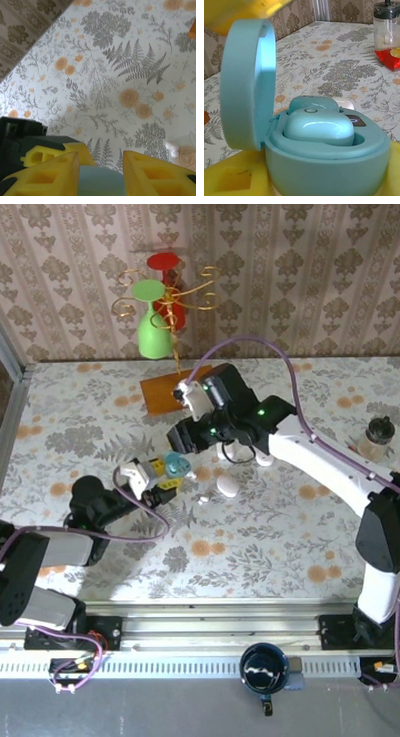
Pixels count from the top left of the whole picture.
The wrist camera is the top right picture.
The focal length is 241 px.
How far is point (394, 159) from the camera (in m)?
0.069
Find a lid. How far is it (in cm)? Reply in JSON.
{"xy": [245, 85], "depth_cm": 5.5}
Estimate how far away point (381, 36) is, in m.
0.541
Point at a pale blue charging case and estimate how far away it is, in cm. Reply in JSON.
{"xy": [328, 166], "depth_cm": 5.8}
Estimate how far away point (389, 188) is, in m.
0.061
